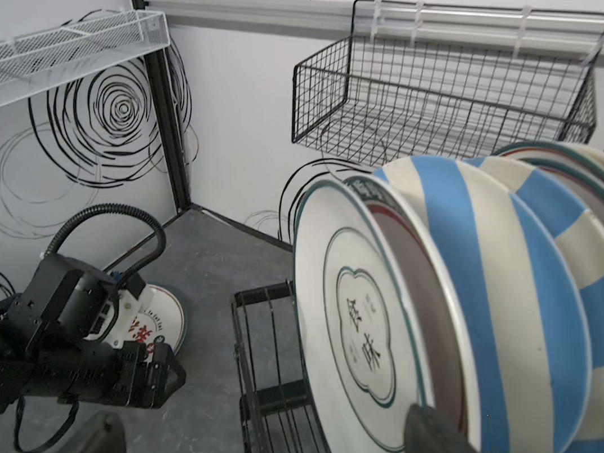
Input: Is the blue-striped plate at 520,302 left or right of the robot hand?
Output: right
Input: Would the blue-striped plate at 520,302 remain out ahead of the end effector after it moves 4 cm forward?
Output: yep
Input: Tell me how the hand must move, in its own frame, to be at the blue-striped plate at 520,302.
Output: right 13.4 cm, down 4.1 cm, forward 9.6 cm
